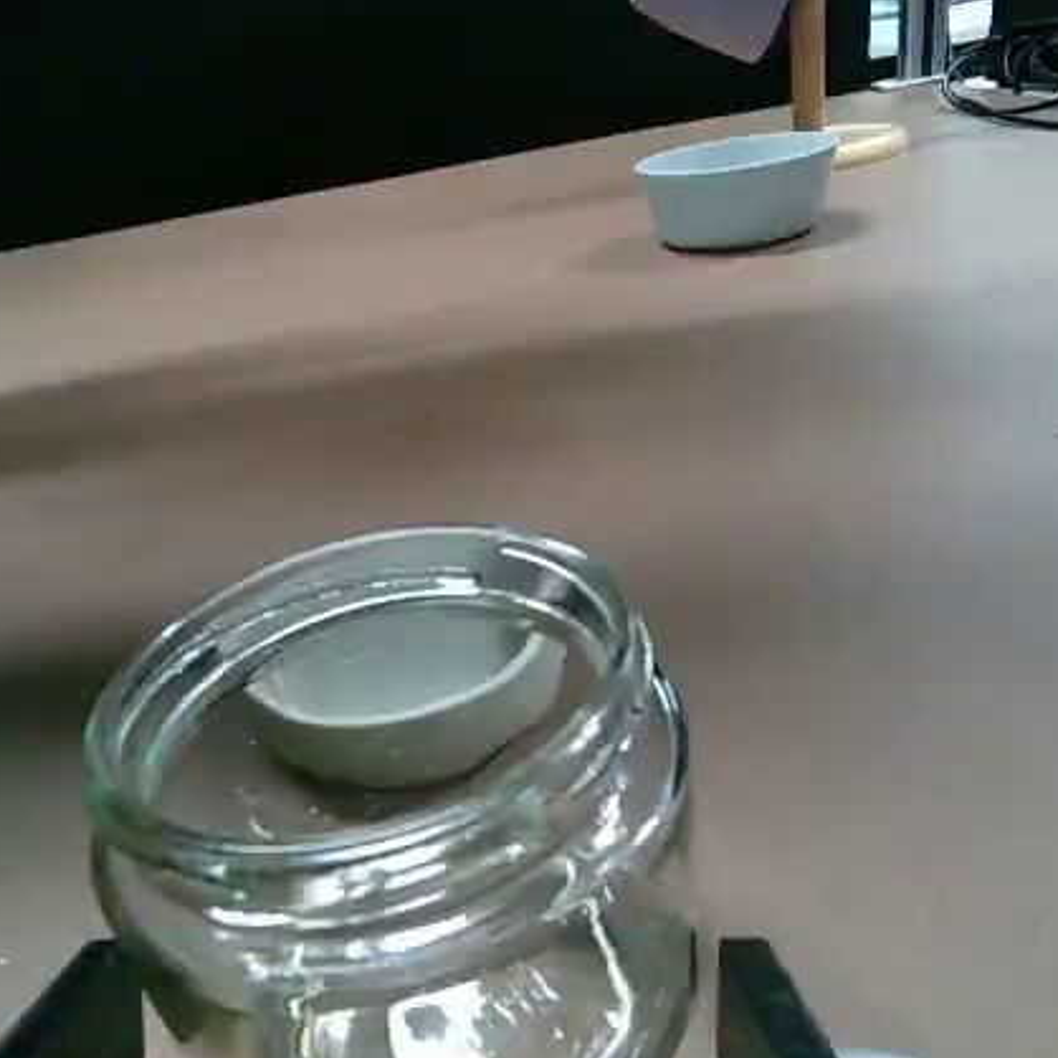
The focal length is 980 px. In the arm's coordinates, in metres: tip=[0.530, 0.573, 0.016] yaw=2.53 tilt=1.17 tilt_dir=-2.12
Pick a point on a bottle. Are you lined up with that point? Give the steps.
Bottle: pixel (393, 871)
Where the gripper would land if lowered vertically: (454, 1017)
Error right in the image ≈ 0.004 m
Error up in the image ≈ -0.024 m (measured parallel to the ground, though from here the point appears above the landing spot)
Image right, in the arm's axes = (cos(yaw), sin(yaw)) = (cos(2.53), sin(2.53)) = (-0.819, 0.574)
Image up, in the arm's axes = (-sin(yaw), cos(yaw)) = (-0.574, -0.819)
Move = error right × image right + error up × image up = 0.004 × (-0.819, 0.574) + (-0.024) × (-0.574, -0.819) = (0.011, 0.022) m
New position = tip + move = (0.530, 0.573) + (0.011, 0.022) = (0.541, 0.595) m
Distance to move = √(0.011² + 0.022²) = 0.025 m
Lined up (within 0.02 m)? 0.025 ≥ 0.02, so no
